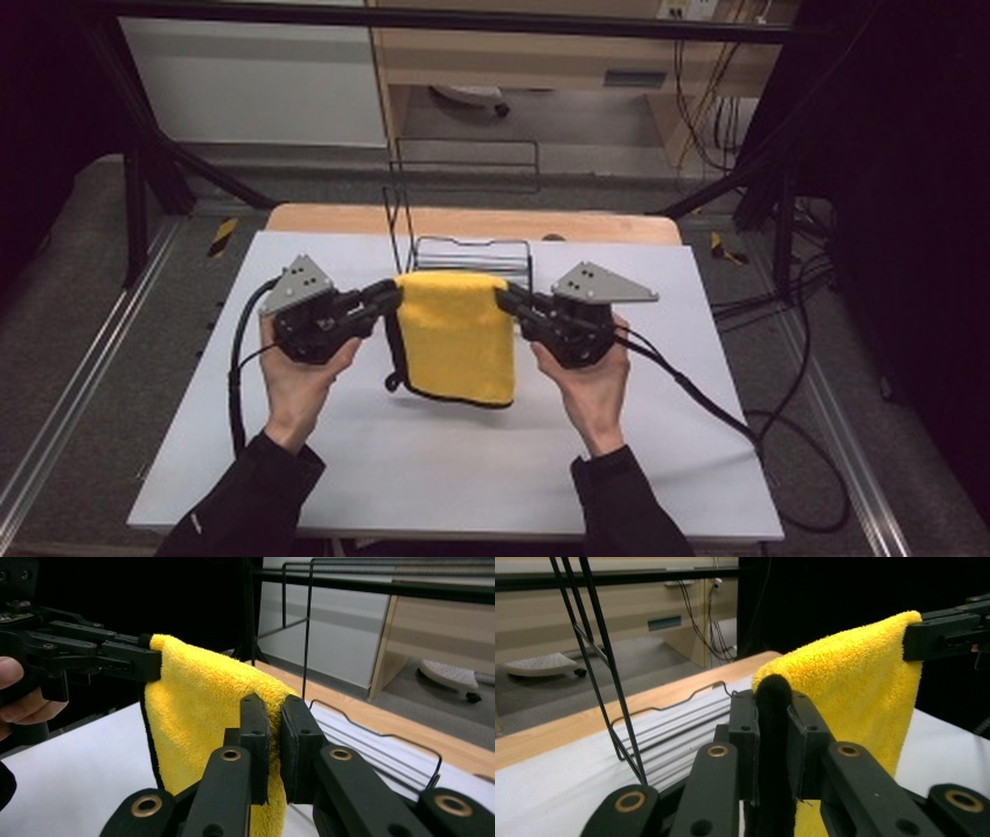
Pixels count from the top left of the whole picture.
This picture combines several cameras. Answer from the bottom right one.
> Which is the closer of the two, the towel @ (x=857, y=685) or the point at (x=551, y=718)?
towel @ (x=857, y=685)
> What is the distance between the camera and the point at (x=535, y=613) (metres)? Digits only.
1.082
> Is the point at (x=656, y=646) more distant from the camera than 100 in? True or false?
false
